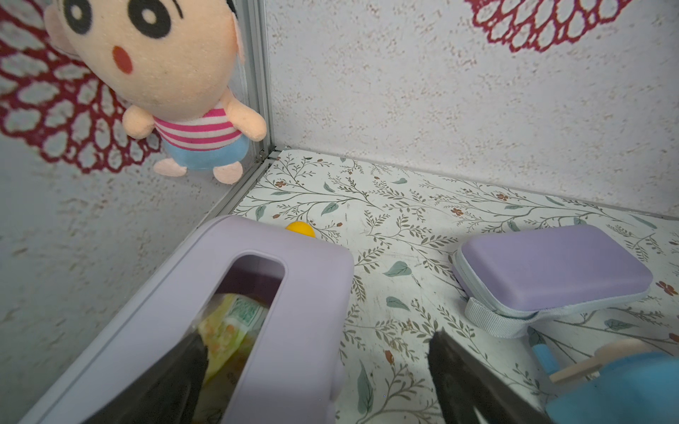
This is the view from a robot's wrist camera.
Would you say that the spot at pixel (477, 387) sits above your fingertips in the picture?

No.

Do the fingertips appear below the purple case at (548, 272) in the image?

Yes.

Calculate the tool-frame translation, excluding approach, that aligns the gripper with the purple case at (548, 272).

The in-plane displacement from the gripper axis to the purple case at (548, 272) amounts to 19.2cm to the right and 4.8cm down.

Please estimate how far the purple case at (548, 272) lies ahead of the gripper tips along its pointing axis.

The purple case at (548, 272) lies ahead of the gripper tips, along the gripper axis, by 9.4cm.

